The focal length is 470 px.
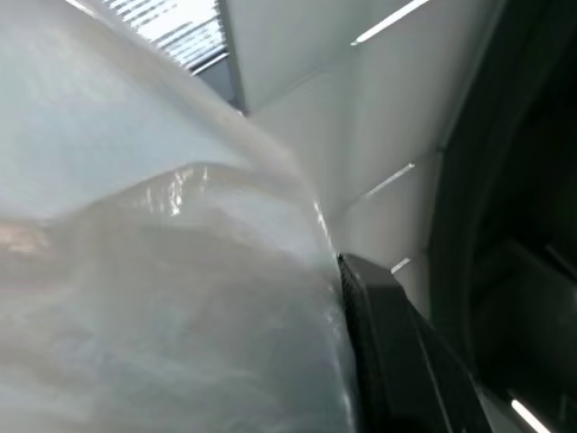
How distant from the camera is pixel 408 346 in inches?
2.72

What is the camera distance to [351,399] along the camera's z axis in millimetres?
68

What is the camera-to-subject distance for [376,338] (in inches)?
2.81

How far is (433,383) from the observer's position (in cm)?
6.4

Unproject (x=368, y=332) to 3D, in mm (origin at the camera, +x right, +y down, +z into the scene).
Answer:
(12, 18, 73)

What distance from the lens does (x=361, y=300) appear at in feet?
0.247

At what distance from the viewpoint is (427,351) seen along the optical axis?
0.222ft

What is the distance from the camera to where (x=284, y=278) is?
0.078m

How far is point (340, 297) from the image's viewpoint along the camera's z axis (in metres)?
0.076

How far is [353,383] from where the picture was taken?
0.070m
